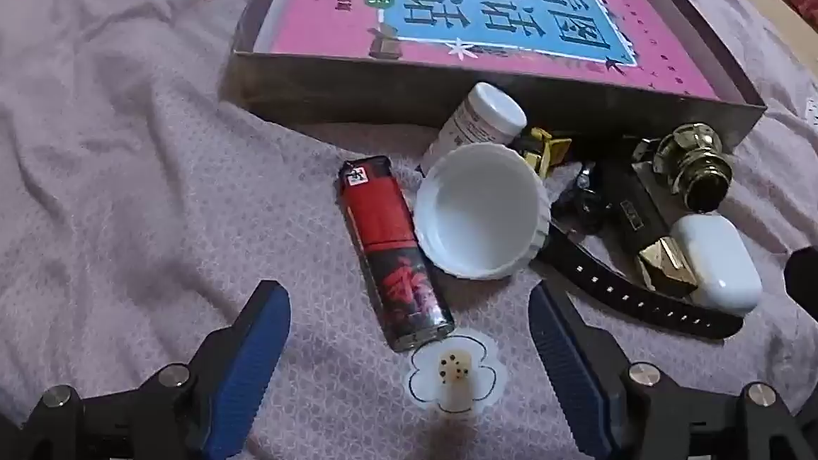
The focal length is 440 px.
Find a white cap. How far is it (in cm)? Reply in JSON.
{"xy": [481, 208], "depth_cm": 16.7}
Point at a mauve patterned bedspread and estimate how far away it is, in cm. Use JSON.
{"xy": [64, 210], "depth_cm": 14.8}
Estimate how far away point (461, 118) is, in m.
0.190
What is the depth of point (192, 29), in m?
0.220
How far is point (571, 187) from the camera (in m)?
0.200
